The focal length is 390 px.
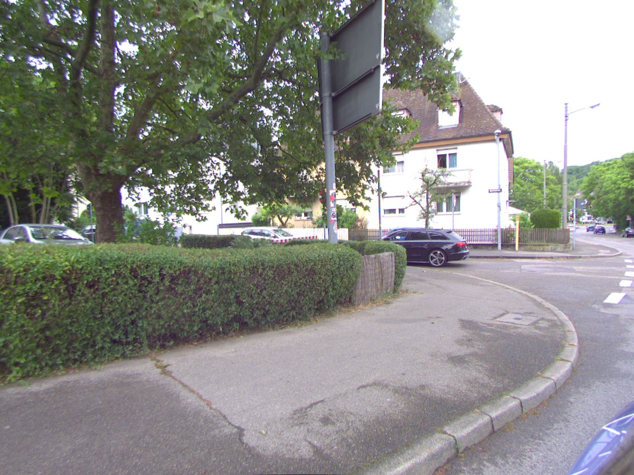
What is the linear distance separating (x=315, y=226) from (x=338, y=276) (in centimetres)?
2097

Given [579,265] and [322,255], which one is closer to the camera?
[322,255]

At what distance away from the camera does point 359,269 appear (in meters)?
6.44

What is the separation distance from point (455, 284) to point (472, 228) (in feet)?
58.3

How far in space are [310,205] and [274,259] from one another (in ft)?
21.8

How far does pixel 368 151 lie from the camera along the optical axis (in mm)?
9098

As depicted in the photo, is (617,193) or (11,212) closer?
(11,212)

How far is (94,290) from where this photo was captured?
3572 millimetres

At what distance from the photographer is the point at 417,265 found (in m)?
15.8

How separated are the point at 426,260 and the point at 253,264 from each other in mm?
13609

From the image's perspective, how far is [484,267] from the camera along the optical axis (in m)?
14.8

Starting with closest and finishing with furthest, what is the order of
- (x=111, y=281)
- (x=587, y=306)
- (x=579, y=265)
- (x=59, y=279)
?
(x=59, y=279), (x=111, y=281), (x=587, y=306), (x=579, y=265)

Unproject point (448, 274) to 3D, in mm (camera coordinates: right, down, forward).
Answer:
(3815, 1032, 11643)

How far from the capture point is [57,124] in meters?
6.11

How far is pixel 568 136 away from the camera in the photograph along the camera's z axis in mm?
29031

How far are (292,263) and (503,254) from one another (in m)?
17.0

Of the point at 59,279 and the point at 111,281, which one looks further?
the point at 111,281

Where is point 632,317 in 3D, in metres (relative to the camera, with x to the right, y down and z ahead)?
(5.43, 1.32, 7.04)

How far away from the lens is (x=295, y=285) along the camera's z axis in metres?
5.24

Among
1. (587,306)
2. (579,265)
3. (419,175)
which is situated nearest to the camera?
(587,306)

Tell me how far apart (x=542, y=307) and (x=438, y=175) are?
17.0 m

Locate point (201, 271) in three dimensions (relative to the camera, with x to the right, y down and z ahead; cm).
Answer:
(-126, 35, 422)

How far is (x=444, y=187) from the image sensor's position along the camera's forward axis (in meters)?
26.6
